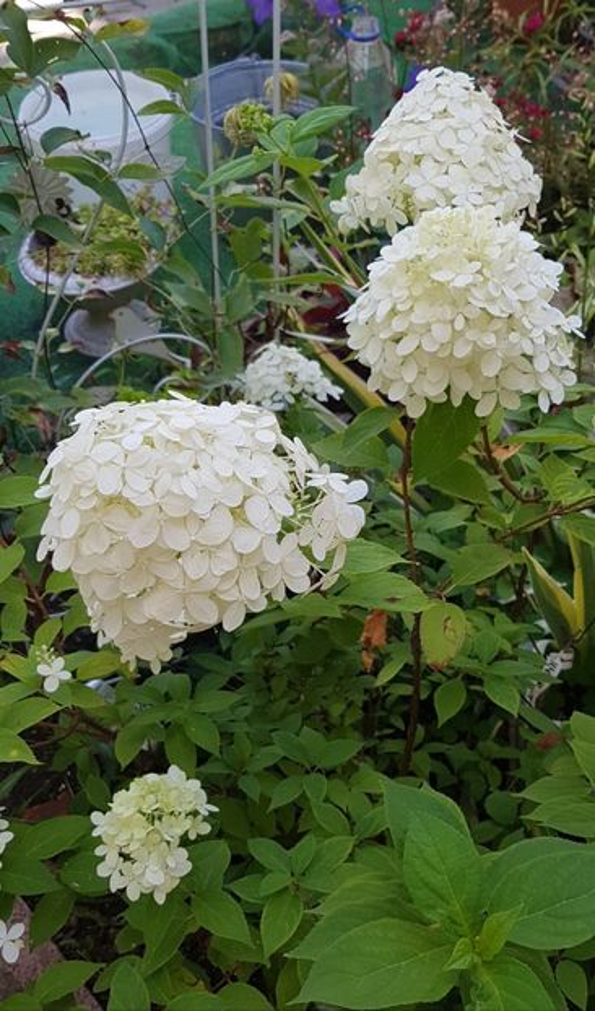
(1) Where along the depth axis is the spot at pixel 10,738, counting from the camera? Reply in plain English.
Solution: 0.946 meters or so.
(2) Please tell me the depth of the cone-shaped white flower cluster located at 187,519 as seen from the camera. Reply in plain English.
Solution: It's roughly 0.851 meters from the lens.
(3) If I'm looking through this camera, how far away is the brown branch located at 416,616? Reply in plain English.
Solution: 1.125 meters or so.
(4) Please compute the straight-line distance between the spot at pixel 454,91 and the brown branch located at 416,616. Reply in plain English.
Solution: Roughly 0.357 meters.
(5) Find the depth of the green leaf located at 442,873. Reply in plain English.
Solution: About 0.804 meters.
